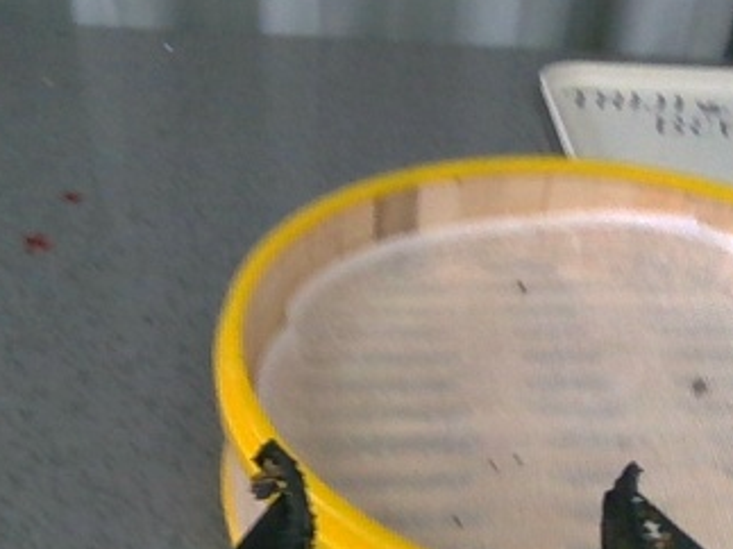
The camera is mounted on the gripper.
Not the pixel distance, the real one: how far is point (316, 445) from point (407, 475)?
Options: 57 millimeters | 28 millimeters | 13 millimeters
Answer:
28 millimeters
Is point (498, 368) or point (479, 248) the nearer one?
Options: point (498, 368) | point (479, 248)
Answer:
point (498, 368)
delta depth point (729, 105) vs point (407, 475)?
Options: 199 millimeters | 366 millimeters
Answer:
366 millimeters
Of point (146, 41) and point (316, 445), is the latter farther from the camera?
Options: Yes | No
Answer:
No
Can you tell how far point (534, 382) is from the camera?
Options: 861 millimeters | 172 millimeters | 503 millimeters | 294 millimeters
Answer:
294 millimeters
